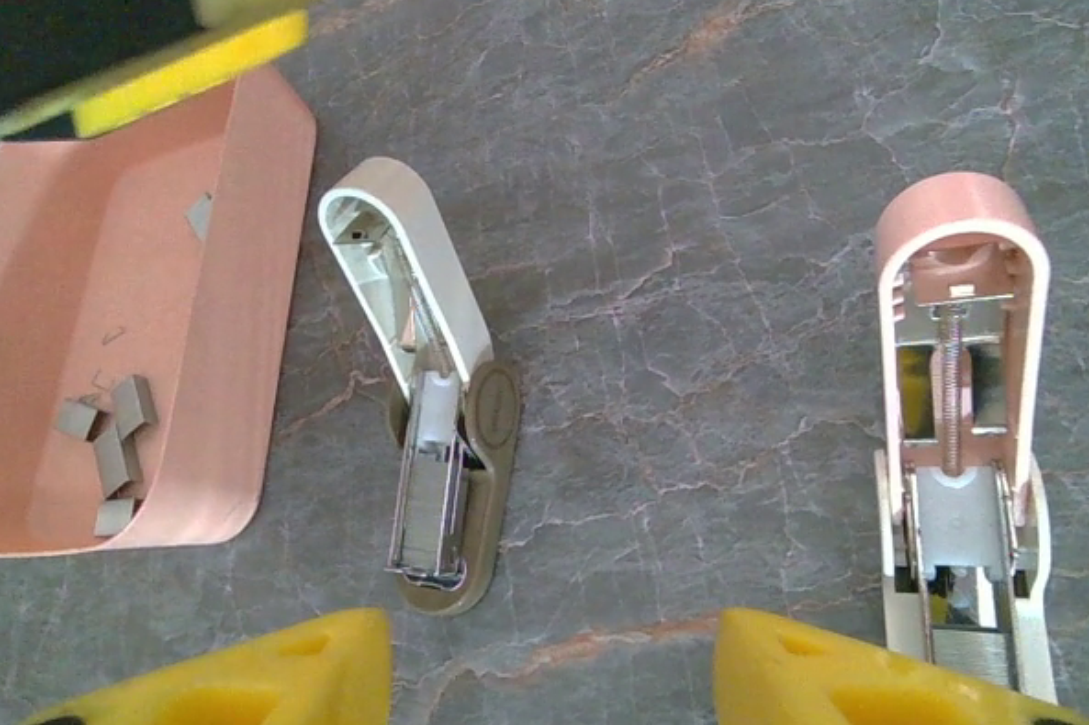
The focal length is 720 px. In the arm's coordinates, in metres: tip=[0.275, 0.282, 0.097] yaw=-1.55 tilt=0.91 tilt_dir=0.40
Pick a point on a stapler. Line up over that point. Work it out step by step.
Stapler: pixel (957, 423)
Spot straight below the gripper: (706, 646)
Offset right in the image ≈ 0.056 m
Offset up in the image ≈ 0.037 m
Image right, in the arm's axes = (cos(yaw), sin(yaw)) = (cos(-1.55), sin(-1.55)) = (0.021, -1.000)
Image up, in the arm's axes = (-sin(yaw), cos(yaw)) = (1.000, 0.021)
Move = offset right × image right + offset up × image up = 0.056 × (0.021, -1.000) + 0.037 × (1.000, 0.021) = (0.038, -0.055) m
New position = tip + move = (0.275, 0.282) + (0.038, -0.055) = (0.313, 0.227) m
Length of the move = √(0.038² + (-0.055)²) = 0.067 m
Lined up already (within 0.02 m)? 0.067 ≥ 0.02, so no
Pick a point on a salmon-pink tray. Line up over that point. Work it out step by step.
Salmon-pink tray: pixel (67, 252)
Spot straight below the gripper: (706, 646)
Offset right in the image ≈ -0.251 m
Offset up in the image ≈ 0.154 m
Image right, in the arm's axes = (cos(yaw), sin(yaw)) = (cos(-1.55), sin(-1.55)) = (0.021, -1.000)
Image up, in the arm's axes = (-sin(yaw), cos(yaw)) = (1.000, 0.021)
Move = offset right × image right + offset up × image up = -0.251 × (0.021, -1.000) + 0.154 × (1.000, 0.021) = (0.149, 0.254) m
New position = tip + move = (0.275, 0.282) + (0.149, 0.254) = (0.424, 0.536) m
Length of the move = √(0.149² + 0.254²) = 0.294 m
Lined up already (within 0.02 m)? 0.294 ≥ 0.02, so no
